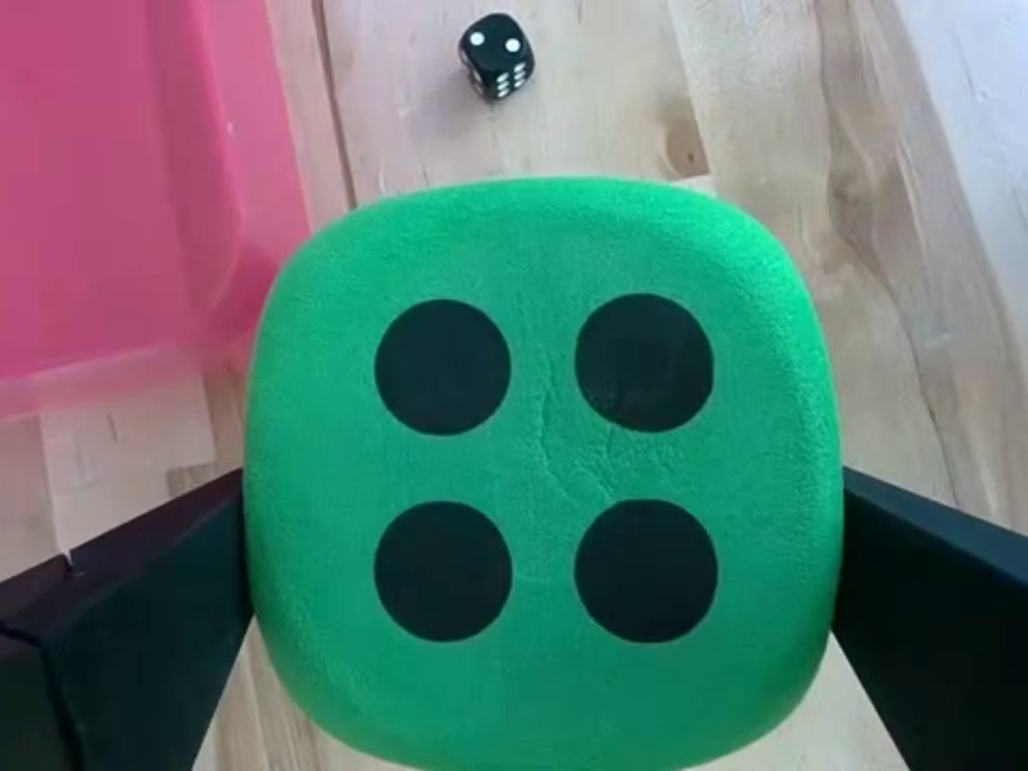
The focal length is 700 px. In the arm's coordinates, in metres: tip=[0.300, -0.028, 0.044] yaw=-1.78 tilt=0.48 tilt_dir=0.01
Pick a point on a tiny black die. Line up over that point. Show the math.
Tiny black die: pixel (489, 58)
Spot straight below the gripper: (546, 502)
Gap right in the picture ≈ -0.014 m
Gap up in the picture ≈ 0.098 m
Picture right, in the arm's axes = (cos(yaw), sin(yaw)) = (cos(-1.78), sin(-1.78)) = (-0.208, -0.978)
Picture up, in the arm's axes = (-sin(yaw), cos(yaw)) = (0.978, -0.208)
Move = gap right × picture right + gap up × picture up = -0.014 × (-0.208, -0.978) + 0.098 × (0.978, -0.208) = (0.099, -0.007) m
Goal = tip + move = (0.300, -0.028) + (0.099, -0.007) = (0.399, -0.035) m
Distance to move = √(0.099² + (-0.007)²) = 0.099 m
Lined up before moving (within 0.02 m)? 0.099 ≥ 0.02, so no
